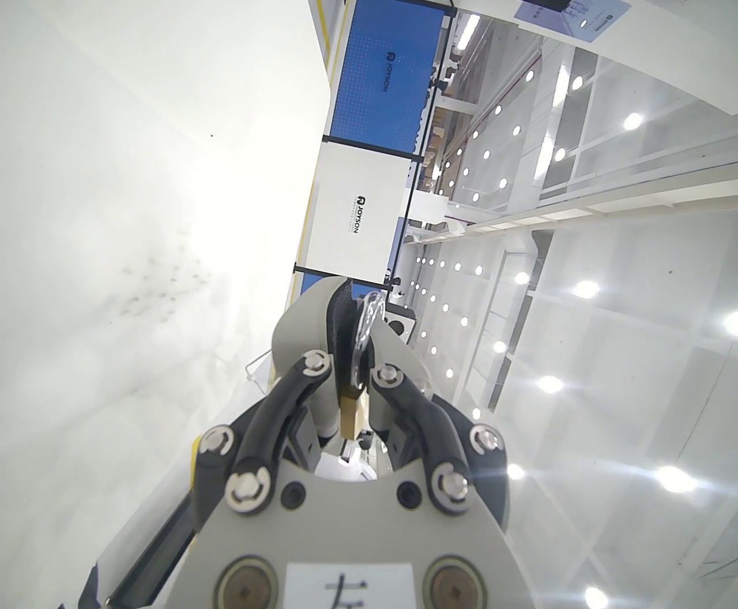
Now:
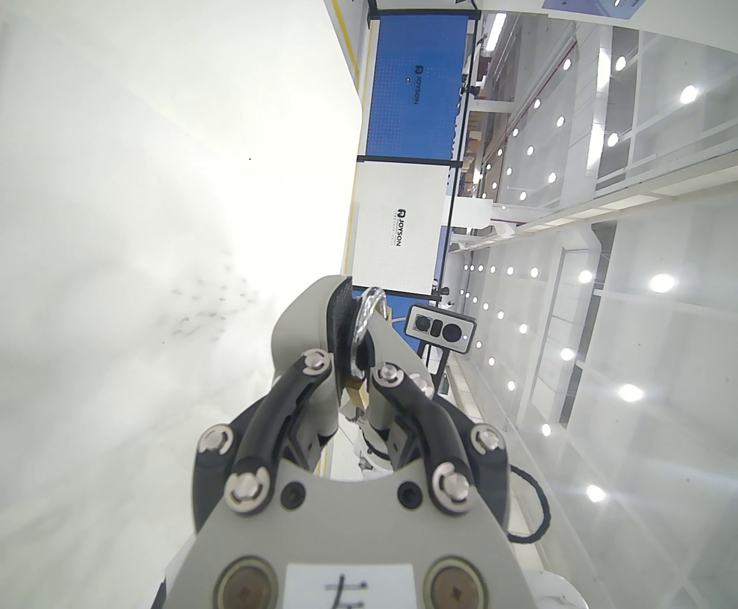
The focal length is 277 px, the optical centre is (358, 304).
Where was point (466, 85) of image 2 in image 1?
[434, 79]
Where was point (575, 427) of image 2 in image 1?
[501, 412]
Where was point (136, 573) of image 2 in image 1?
[78, 552]
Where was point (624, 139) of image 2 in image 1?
[570, 155]
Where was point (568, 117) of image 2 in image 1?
[524, 128]
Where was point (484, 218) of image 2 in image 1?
[438, 214]
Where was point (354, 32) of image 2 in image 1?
[329, 4]
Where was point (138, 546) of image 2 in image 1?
[79, 526]
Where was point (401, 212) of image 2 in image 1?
[361, 199]
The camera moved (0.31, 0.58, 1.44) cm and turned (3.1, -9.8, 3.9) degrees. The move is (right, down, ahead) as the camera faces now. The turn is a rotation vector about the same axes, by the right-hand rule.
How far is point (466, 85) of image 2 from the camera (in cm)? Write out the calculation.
Match in image 1: (434, 79)
Lens distortion: too large to triangulate
Estimated depth ≈ 264.3 cm
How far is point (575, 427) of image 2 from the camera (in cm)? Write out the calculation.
Match in image 1: (501, 412)
Lens distortion: too large to triangulate
Estimated depth ≈ 454.8 cm
